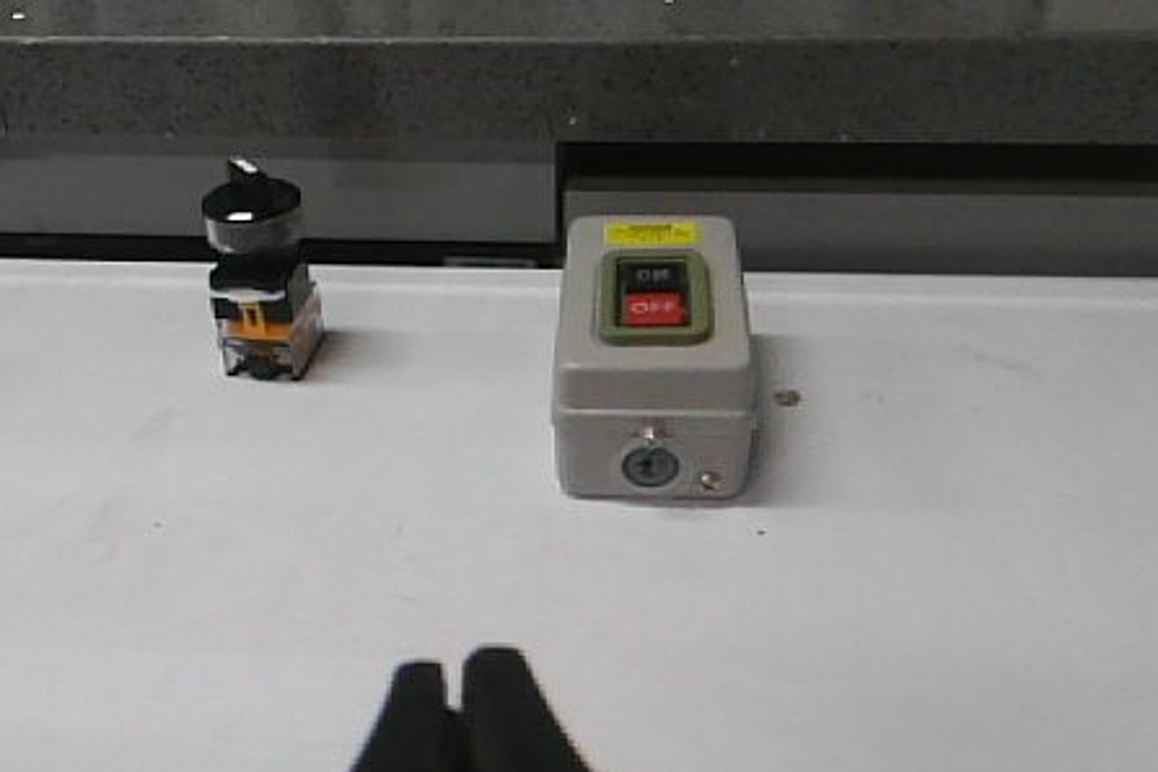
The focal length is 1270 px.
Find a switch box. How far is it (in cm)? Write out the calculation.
Position in the image: (654, 363)
Edges: (555, 357), (752, 357)
Size in the image = 752 - 555 = 197 px
Real size ≈ 5.6 cm
Distance = focal length * real size / size in the image = 1270 * 5.6 / 197 = 36.1 cm
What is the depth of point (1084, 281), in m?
0.484
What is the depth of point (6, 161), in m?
0.536
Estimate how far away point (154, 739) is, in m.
0.322
